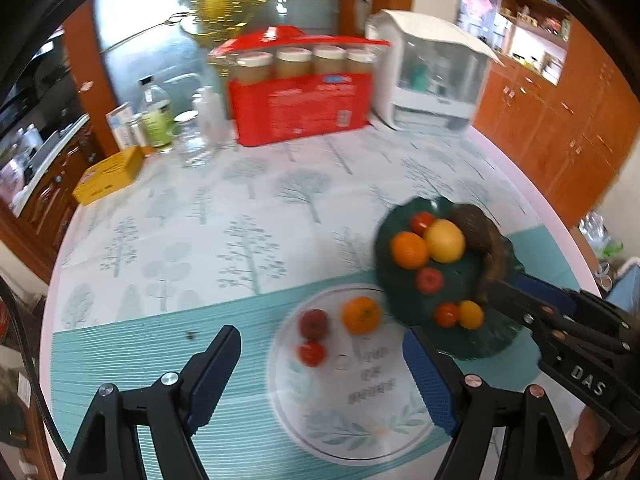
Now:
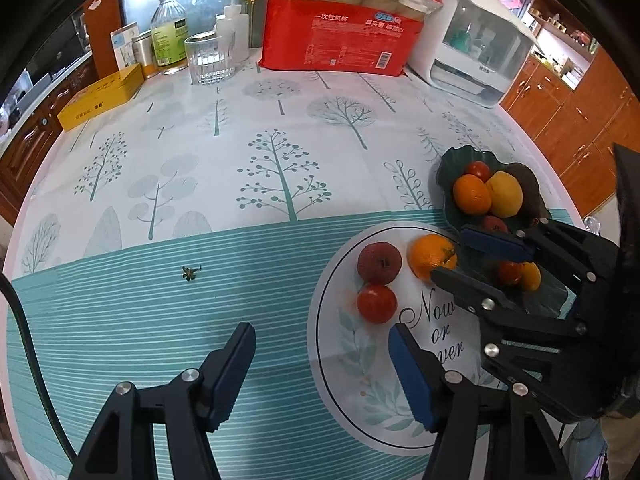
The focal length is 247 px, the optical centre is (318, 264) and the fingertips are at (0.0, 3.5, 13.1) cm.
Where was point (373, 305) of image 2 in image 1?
[309, 355]
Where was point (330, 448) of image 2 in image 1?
[283, 455]
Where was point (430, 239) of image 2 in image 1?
[356, 302]
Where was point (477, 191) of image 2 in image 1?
[409, 247]
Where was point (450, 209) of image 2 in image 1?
[390, 266]
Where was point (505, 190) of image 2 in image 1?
[443, 238]
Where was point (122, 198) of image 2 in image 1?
[139, 278]
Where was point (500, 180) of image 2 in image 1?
[438, 229]
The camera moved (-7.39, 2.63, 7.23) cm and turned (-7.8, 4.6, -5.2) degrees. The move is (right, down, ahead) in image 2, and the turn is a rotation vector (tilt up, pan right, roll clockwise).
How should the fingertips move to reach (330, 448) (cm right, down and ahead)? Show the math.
Match in image 1: (283, 455)
Lens distortion: too large to triangulate
Depth by eye ≈ 13.6 cm
Right of the camera ≈ 0.8 cm
Down from the camera ≈ 12.7 cm
Offset = (right, down, depth) − fingertips = (0.8, 12.7, 13.6) − (0.0, 3.5, 13.1) = (0.8, 9.2, 0.5) cm
Would the fingertips close on that exact spot? no
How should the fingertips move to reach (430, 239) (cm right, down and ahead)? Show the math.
Match in image 1: (356, 302)
Lens distortion: too large to triangulate
Depth by eye ≈ 18.0 cm
Right of the camera ≈ 8.8 cm
Down from the camera ≈ -2.0 cm
Offset = (right, down, depth) − fingertips = (8.8, -2.0, 18.0) − (0.0, 3.5, 13.1) = (8.8, -5.5, 4.9) cm
Would the fingertips close on that exact spot? no
